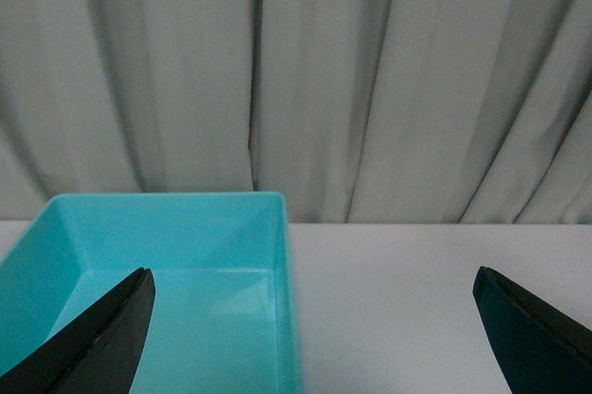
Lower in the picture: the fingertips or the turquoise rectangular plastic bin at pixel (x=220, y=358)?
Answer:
The turquoise rectangular plastic bin at pixel (x=220, y=358) is lower in the picture.
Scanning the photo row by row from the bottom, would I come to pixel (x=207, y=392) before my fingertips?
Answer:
Yes.
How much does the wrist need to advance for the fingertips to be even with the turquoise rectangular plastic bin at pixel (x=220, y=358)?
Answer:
Measured along the approach axis, the fingertips are short of the turquoise rectangular plastic bin at pixel (x=220, y=358) by 15.7 centimeters.
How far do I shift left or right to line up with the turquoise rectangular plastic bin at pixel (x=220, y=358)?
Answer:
Measured left/right from the fingertips, the turquoise rectangular plastic bin at pixel (x=220, y=358) sits 5.6 centimeters to the left.
